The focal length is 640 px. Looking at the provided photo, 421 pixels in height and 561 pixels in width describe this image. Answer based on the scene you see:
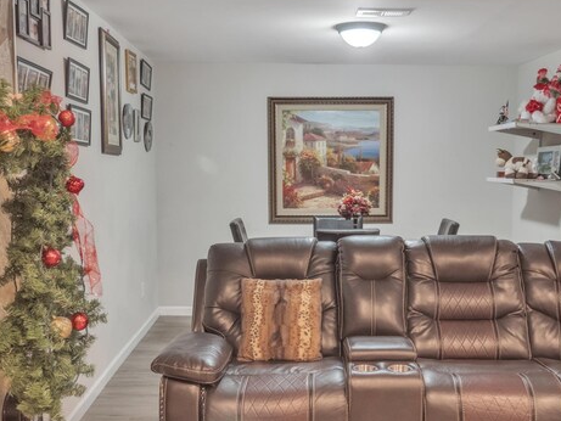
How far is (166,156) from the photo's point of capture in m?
6.19

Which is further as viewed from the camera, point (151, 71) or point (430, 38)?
point (151, 71)

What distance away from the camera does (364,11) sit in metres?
3.89

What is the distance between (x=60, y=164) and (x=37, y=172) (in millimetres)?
77

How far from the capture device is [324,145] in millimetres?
6192

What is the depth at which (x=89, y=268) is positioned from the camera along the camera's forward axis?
2349 millimetres

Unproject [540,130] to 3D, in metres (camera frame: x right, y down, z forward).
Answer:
(2.13, -0.65, 5.16)

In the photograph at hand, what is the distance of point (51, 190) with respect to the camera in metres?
2.16

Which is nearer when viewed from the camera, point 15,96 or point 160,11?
point 15,96

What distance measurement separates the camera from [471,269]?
328 centimetres

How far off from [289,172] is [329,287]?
3.00 m

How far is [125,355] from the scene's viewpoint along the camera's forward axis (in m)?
4.78

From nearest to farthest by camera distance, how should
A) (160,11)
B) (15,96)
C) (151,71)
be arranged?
(15,96) < (160,11) < (151,71)

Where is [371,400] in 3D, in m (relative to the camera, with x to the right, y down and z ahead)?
(0.39, 0.82, 2.70)

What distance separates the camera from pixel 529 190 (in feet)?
19.0

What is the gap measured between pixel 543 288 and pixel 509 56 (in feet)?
9.76

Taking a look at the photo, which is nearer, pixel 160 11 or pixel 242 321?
pixel 242 321

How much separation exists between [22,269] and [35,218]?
0.56 feet

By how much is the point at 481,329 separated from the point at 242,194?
344 cm

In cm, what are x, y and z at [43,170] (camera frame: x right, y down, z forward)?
(-79, -13, 215)

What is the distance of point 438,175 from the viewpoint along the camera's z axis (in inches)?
245

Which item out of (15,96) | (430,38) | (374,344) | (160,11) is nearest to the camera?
(15,96)

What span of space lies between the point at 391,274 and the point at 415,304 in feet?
0.66
